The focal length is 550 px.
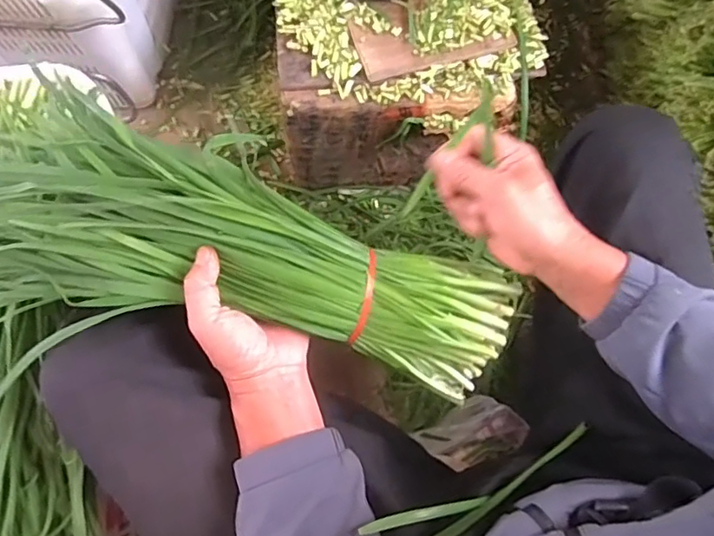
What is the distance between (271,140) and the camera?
1.003 m

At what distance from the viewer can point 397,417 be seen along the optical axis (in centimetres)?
88.9

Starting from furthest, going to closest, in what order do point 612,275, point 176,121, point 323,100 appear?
point 176,121, point 323,100, point 612,275

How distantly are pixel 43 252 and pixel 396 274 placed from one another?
0.272 m

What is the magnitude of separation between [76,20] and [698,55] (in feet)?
2.914

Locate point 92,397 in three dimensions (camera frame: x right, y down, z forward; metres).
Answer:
(-0.186, 0.090, 0.412)

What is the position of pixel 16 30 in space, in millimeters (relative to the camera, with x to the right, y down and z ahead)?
(-492, -346, 810)

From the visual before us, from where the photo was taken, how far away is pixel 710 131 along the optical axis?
28.17 inches

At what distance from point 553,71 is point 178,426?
3.216 ft

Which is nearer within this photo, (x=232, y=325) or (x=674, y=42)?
(x=232, y=325)

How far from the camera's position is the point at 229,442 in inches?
17.59

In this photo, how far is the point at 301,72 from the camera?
2.399 feet

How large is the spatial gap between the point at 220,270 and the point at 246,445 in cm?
13.7

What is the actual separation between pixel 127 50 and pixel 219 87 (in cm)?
20.4

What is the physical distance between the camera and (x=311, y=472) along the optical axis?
416mm

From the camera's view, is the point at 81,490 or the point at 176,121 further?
the point at 176,121

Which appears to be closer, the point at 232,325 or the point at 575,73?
the point at 232,325

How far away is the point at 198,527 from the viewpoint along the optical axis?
429 millimetres

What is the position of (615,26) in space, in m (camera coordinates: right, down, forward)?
(0.464, -0.433, 0.933)

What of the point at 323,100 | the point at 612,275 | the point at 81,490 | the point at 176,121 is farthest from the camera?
the point at 176,121

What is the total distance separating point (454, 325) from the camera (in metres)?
0.445

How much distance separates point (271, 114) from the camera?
3.331ft

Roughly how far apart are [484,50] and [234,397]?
0.580 m
